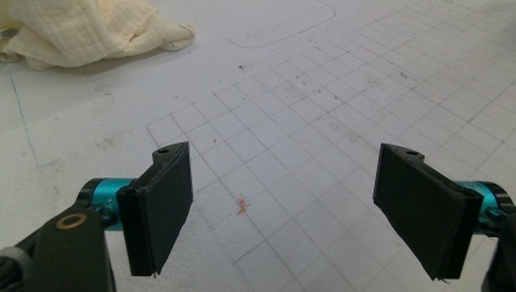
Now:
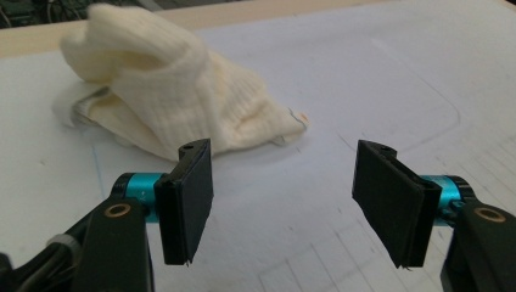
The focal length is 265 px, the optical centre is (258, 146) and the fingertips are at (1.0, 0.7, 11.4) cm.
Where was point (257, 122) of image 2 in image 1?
[148, 34]
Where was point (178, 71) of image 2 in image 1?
out of view
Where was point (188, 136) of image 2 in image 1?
[79, 40]
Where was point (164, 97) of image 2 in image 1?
[48, 5]
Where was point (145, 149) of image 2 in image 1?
[50, 62]
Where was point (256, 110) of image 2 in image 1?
[145, 24]
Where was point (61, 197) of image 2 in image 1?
out of view
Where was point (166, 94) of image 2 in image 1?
[48, 2]
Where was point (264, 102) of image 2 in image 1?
[151, 17]
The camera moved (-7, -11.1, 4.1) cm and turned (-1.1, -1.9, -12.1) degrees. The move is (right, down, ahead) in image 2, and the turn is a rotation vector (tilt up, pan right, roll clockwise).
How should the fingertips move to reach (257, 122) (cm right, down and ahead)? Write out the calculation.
In image 1: (148, 34)
Lens distortion: small
With the camera's turn undone = (148, 34) rotated by (1.1, 1.9, 12.1) degrees = (183, 10)
Shift in y = 10 - 122 = -112 px
Pixels from centre = 10 - 146 = -136 px
Depth = (focal length * move down - pixels from centre * move ahead) / shift = (265 * (-11.1) - (-136) * 4.1) / (-112) = (-2941.5 - (-557.6)) / (-112) = -2383.9 / (-112) = 21.3 cm
Right of the camera = (x - centre x) * depth / focal length = (257 - 258) * 21.3 / 265 = -0.1 cm
Down from the camera = (y - centre y) * depth / focal length = (122 - 146) * 21.3 / 265 = -1.9 cm
Offset = (right, down, depth) - fingertips = (-0.1, -1.9, 21.3) - (1.0, 0.7, 11.4) = (-1.1, -2.6, 9.9) cm
Between the fingers? no
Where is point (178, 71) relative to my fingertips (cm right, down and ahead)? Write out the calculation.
In image 1: out of view, so can't triangulate
Estimated depth ~ 15.5 cm
Right of the camera = (x - centre x) * depth / focal length = (178 - 258) * 15.5 / 265 = -4.7 cm
Down from the camera = (y - centre y) * depth / focal length = (71 - 146) * 15.5 / 265 = -4.4 cm
Offset = (right, down, depth) - fingertips = (-4.7, -4.4, 15.5) - (1.0, 0.7, 11.4) = (-5.7, -5.1, 4.1) cm
Between the fingers? no
